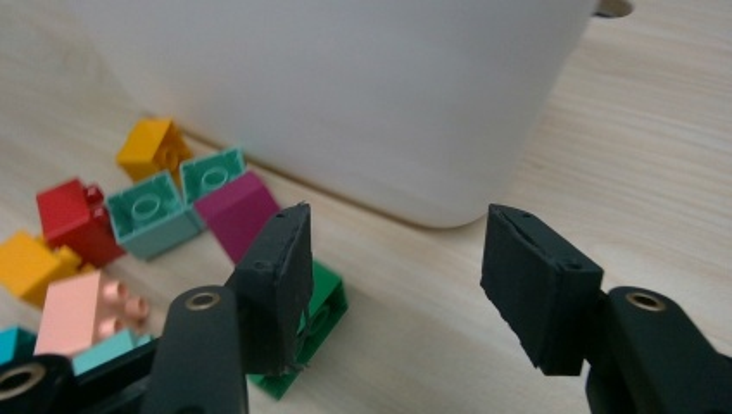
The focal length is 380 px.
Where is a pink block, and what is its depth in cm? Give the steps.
Pixel: (240, 206)
Endpoints: (214, 233), (269, 194)
Size in the image = sqrt((269 - 214)^2 + (233 - 194)^2) = 67 px
True size ≈ 2.9 cm
Depth = focal length * true size / size in the image = 380 * 2.9 / 67 = 16.4 cm
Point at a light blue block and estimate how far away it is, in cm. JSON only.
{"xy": [156, 223], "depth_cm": 17.2}
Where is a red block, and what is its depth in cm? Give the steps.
Pixel: (75, 218)
Endpoints: (62, 185), (90, 262)
Size in the image = sqrt((90 - 62)^2 + (262 - 185)^2) = 82 px
True size ≈ 3.9 cm
Depth = focal length * true size / size in the image = 380 * 3.9 / 82 = 18.1 cm
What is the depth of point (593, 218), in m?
0.191
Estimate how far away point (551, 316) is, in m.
0.069
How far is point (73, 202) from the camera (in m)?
0.171
